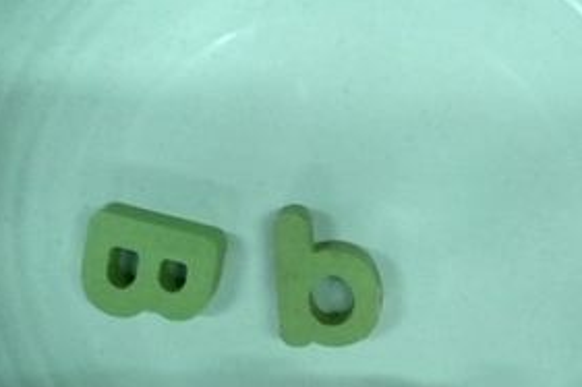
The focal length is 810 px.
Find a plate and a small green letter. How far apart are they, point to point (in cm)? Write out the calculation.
Plate: at (377, 7), depth ≈ 17.7 cm
Small green letter: at (328, 284), depth ≈ 18.7 cm
Difference across the image ≈ 6.3 cm
Depth difference = 18.7 − 17.7 = 1.0 cm
Straight-line distance = √(difference across the image² + depth difference²) = √(6.3² + 1.0²) = 6.4 cm
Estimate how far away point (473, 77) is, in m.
0.180
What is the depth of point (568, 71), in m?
0.178
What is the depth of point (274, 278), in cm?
19.2
